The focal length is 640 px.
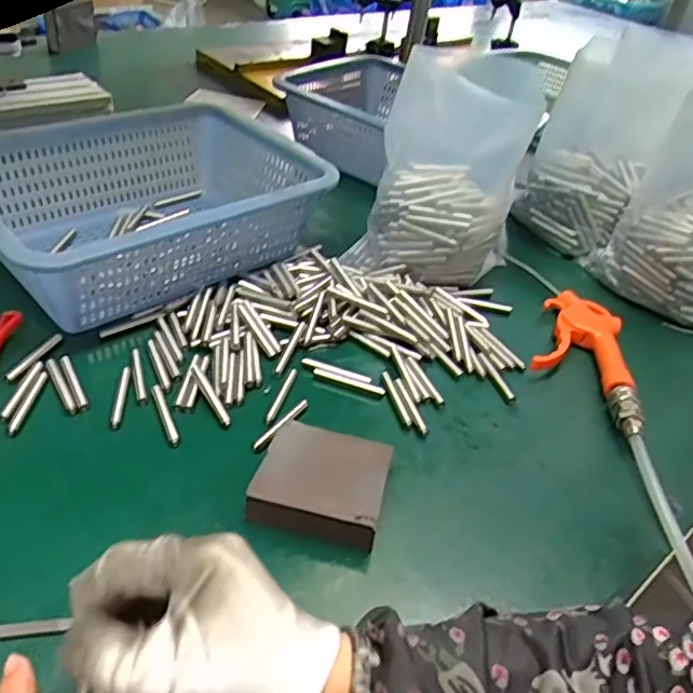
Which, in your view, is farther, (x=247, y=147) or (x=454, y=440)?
(x=247, y=147)

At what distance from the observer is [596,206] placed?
70.0cm

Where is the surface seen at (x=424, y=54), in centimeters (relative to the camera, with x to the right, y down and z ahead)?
(6.8, -25.3, 55.4)

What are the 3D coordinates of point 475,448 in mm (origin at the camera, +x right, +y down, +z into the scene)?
(95, 75, 470)

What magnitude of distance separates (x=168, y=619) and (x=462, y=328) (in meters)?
0.384

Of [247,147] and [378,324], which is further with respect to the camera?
[247,147]

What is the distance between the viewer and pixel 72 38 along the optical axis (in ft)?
3.638

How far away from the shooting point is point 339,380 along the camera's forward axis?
0.515 m

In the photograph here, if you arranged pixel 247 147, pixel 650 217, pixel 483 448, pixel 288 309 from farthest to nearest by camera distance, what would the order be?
1. pixel 247 147
2. pixel 650 217
3. pixel 288 309
4. pixel 483 448

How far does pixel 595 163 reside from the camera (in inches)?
28.15

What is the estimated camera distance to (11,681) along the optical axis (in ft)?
0.901

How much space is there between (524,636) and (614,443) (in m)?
0.252

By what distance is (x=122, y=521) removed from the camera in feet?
1.299

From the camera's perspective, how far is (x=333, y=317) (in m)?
0.556

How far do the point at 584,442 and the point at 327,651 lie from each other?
0.299 m

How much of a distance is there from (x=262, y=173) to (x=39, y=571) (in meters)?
0.457

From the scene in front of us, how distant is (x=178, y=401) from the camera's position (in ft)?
1.554

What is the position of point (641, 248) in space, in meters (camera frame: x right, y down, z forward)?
(0.292, -0.096, 0.632)

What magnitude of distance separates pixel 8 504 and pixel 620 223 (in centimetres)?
61.2

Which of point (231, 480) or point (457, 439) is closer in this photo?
point (231, 480)

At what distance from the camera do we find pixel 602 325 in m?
0.597

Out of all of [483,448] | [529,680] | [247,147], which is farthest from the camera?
[247,147]

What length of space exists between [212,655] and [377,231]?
456mm
